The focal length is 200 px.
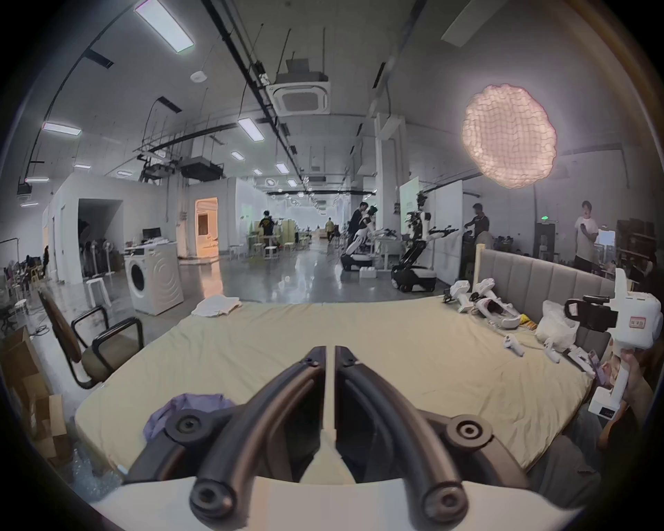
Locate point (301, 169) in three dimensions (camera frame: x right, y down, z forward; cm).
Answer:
(-126.6, -395.4, 734.1)

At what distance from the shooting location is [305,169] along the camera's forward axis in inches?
291.92

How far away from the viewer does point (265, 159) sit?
662.2 cm

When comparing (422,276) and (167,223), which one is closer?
(422,276)

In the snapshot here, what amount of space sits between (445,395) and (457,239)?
113.79 inches

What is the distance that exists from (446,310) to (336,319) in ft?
2.172

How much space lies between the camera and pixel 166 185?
5.022 meters

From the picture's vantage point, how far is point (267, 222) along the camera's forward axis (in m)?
6.447

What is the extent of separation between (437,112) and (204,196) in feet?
27.847

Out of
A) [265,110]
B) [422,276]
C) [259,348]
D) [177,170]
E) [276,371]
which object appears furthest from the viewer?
[177,170]

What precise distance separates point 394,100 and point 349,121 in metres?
1.788

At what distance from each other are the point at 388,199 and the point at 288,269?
12.425 feet

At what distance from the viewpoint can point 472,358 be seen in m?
0.568

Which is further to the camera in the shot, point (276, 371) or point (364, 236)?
point (364, 236)

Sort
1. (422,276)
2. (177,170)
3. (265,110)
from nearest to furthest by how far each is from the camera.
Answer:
(422,276) < (265,110) < (177,170)

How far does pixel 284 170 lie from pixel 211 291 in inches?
230.30

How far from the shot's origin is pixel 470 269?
3.100 metres

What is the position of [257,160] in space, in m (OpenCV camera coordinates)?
(-2.926, -4.114, 6.570)

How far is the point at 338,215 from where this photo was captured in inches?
285.85

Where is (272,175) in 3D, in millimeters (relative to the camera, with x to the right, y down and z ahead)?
(-2342, -3581, 6953)

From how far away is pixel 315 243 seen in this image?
277.96 inches

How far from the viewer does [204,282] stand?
3361mm

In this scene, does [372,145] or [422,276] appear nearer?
[422,276]
